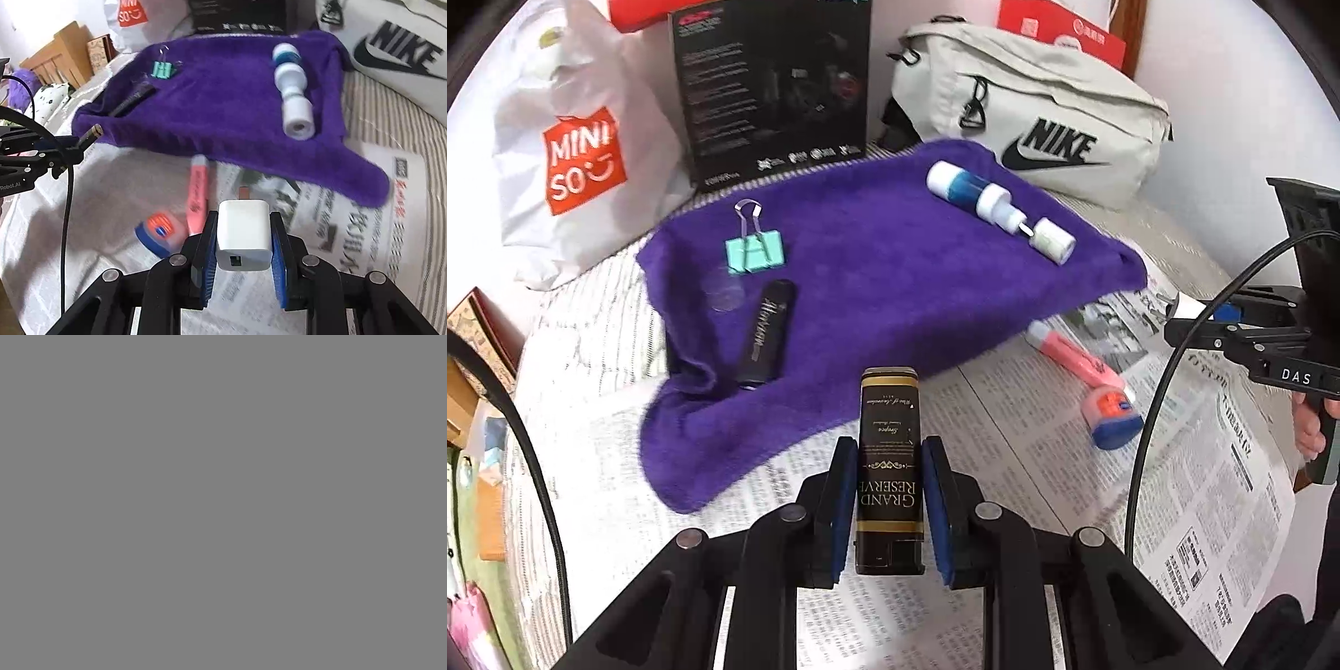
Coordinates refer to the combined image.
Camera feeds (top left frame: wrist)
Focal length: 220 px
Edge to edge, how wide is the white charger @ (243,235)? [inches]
1.0 inches.
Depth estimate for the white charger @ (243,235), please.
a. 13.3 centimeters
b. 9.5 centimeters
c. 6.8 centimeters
b
